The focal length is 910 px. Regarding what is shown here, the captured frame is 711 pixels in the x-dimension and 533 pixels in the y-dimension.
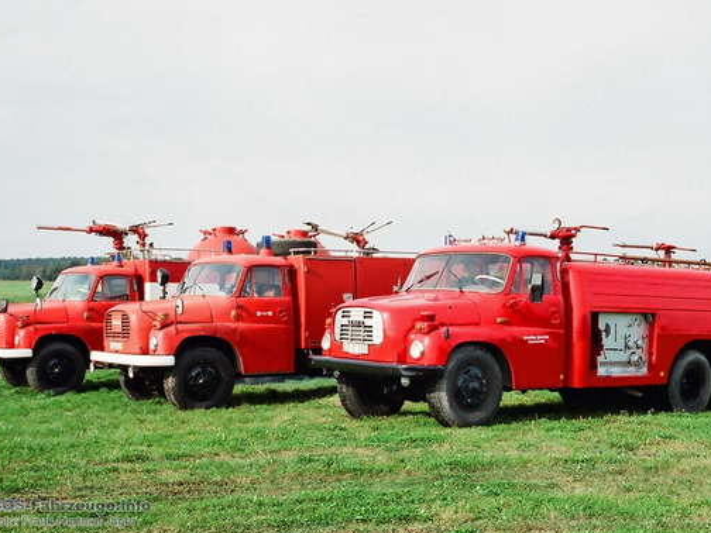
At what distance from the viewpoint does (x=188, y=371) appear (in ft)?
45.8

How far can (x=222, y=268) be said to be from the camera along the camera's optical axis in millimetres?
14990

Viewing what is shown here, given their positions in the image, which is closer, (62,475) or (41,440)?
(62,475)

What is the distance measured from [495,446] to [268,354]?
18.7 ft

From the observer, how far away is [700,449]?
10033 mm

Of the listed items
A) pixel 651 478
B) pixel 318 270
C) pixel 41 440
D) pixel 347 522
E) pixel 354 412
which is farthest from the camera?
pixel 318 270

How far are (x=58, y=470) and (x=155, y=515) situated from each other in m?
2.24

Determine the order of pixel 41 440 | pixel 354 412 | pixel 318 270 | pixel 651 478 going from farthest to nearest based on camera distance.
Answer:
pixel 318 270, pixel 354 412, pixel 41 440, pixel 651 478

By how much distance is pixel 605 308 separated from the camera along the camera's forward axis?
12453 mm

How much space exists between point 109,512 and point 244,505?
1.05 meters

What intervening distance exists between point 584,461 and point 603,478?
2.33ft

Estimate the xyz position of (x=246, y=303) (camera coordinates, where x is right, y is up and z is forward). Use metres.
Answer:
(-1.76, -0.60, 14.68)

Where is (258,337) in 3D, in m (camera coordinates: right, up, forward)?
(-1.56, -1.15, 14.67)

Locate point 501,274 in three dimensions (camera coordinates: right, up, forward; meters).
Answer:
(1.92, -0.10, 11.89)

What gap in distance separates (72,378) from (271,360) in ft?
15.2

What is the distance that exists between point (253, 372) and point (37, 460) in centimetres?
542

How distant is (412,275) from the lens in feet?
41.8

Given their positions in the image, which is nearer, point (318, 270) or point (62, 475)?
point (62, 475)

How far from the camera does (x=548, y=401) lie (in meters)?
14.8

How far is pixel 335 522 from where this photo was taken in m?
6.84

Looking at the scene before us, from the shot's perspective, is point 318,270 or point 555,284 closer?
point 555,284

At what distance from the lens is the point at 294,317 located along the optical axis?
599 inches

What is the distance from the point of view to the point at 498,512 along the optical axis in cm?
711
